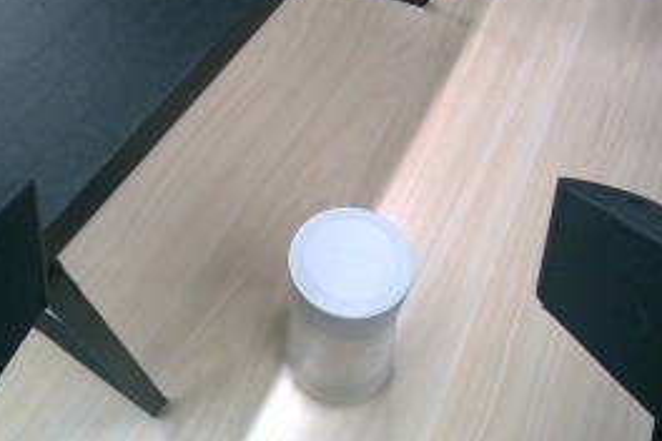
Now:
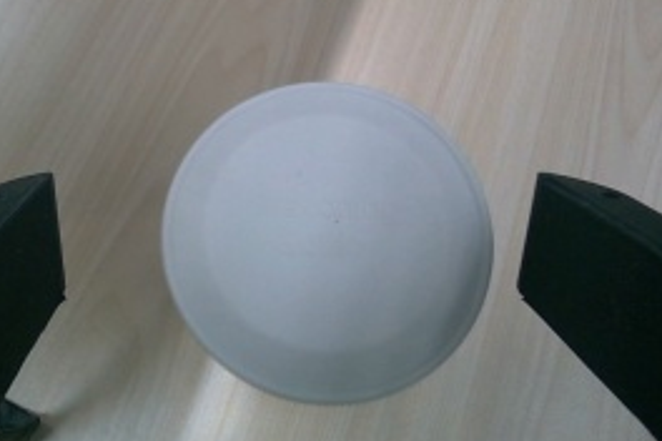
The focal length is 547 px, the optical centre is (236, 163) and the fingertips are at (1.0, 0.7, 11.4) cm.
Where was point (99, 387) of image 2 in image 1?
[205, 386]
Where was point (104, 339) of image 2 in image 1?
[211, 359]
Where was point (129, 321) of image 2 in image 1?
[227, 351]
